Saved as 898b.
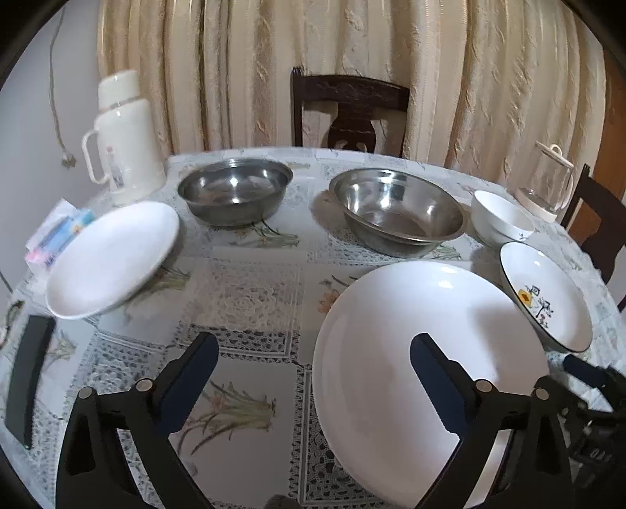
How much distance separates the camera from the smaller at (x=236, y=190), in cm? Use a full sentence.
The range from the camera to the smaller at (x=236, y=190) is 30.9 cm.
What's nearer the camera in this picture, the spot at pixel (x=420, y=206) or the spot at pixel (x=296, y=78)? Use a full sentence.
Comparing the spot at pixel (x=420, y=206) and the spot at pixel (x=296, y=78), the smaller distance from the camera belongs to the spot at pixel (x=420, y=206).
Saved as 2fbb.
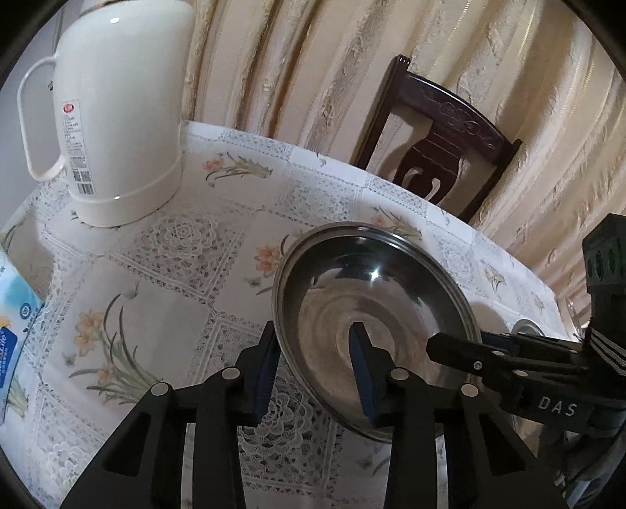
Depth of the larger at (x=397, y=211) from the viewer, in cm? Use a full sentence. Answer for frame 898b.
Seen from the camera, the larger at (x=397, y=211) lies at a depth of 30.0 cm.
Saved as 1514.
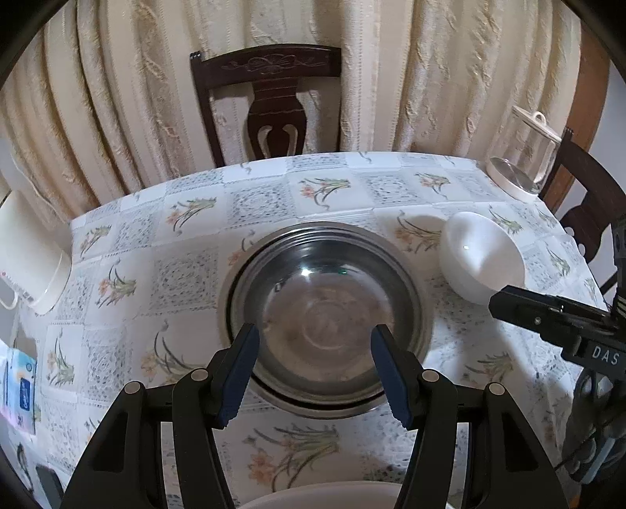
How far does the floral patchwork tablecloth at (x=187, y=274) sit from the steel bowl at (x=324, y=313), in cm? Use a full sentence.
As the crow flies, the steel bowl at (x=324, y=313) to the floral patchwork tablecloth at (x=187, y=274) is 15.8 cm.
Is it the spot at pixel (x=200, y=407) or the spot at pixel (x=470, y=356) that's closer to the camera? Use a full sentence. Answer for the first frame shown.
Of the spot at pixel (x=200, y=407) and the spot at pixel (x=470, y=356), nearest the camera position is the spot at pixel (x=200, y=407).
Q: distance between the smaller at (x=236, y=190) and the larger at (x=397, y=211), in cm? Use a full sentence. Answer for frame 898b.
As the crow flies, the smaller at (x=236, y=190) to the larger at (x=397, y=211) is 22.0 cm.
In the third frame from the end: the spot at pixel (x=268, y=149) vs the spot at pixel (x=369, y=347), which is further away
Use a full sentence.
Out of the spot at pixel (x=268, y=149) and the spot at pixel (x=369, y=347), the one further from the camera is the spot at pixel (x=268, y=149).
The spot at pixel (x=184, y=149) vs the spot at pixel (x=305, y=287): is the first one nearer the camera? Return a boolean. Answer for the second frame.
false
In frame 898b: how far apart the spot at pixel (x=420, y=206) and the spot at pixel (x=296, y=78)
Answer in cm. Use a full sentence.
The 3D distance between the spot at pixel (x=420, y=206) and the spot at pixel (x=296, y=78) comes to 61.4 cm.
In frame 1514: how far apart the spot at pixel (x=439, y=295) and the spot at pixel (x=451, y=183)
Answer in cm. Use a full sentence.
Measured point to point, the spot at pixel (x=439, y=295) and the spot at pixel (x=451, y=183) are 25.2 cm apart.
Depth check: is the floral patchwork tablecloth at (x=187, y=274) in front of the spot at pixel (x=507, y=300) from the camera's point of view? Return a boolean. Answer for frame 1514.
false
